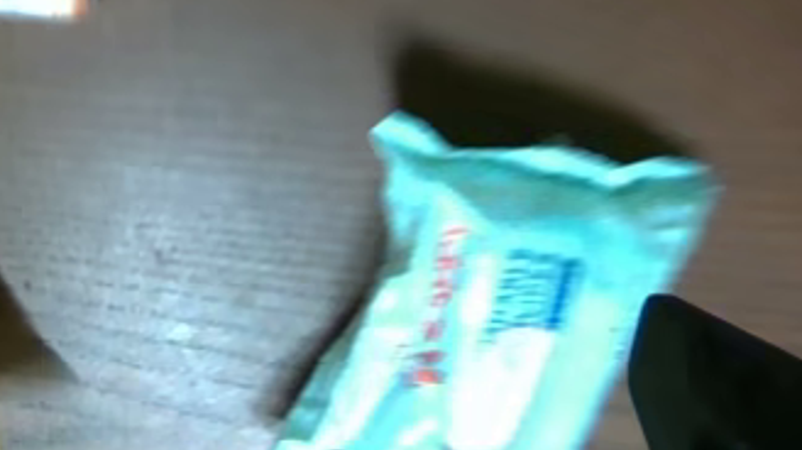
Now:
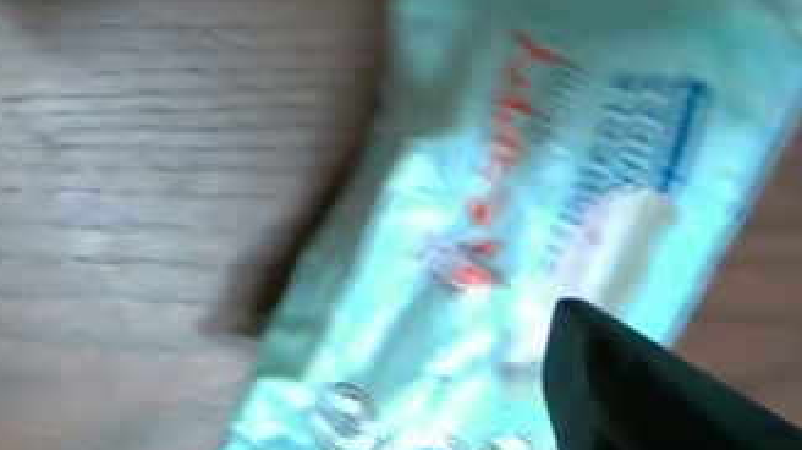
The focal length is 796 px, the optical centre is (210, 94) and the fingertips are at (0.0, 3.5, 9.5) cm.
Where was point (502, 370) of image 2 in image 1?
out of view
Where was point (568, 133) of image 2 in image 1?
[483, 284]
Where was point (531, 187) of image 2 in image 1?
[460, 317]
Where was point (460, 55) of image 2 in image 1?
[414, 228]
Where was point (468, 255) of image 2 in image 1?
[422, 361]
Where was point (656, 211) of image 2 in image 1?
[547, 342]
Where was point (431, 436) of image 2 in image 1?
out of view
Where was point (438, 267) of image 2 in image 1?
[404, 368]
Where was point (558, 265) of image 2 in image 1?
[480, 373]
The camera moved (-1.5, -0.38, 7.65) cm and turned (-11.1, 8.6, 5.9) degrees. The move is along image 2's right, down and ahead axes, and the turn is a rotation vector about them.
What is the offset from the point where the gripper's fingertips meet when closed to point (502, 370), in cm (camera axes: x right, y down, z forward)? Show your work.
In image 1: out of view, so can't triangulate
Depth ~ 13.3 cm
Right of the camera = (x - centre x) * depth / focal length = (502 - 210) * 13.3 / 796 = 4.9 cm
Down from the camera = (y - centre y) * depth / focal length = (370 - 94) * 13.3 / 796 = 4.6 cm
From the fingertips = (right, down, depth) - fingertips = (4.9, 4.6, 13.3) - (0.0, 3.5, 9.5) = (4.9, 1.1, 3.8) cm
Between the fingers? no
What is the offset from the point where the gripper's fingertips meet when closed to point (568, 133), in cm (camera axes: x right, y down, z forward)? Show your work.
In image 1: (483, 284)
Lens distortion: small
With the camera's turn undone = (483, 284) rotated by (11.1, -8.6, -5.9) degrees = (359, 101)
Disparity in x = 359 - 568 = -209 px
Pixels from centre = 359 - 210 = 149 px
Depth = (focal length * move right - pixels from centre * move ahead) / disparity = (796 * (-1.5) - 149 * 7.65) / (-209) = (-1194 - 1139.85) / (-209) = -2333.85 / (-209) = 11.2 cm
Right of the camera = (x - centre x) * depth / focal length = (568 - 210) * 11.2 / 796 = 5.0 cm
Down from the camera = (y - centre y) * depth / focal length = (133 - 94) * 11.2 / 796 = 0.5 cm
From the fingertips = (right, down, depth) - fingertips = (5.0, 0.5, 11.2) - (0.0, 3.5, 9.5) = (5.0, -3.0, 1.7) cm
Between the fingers? no
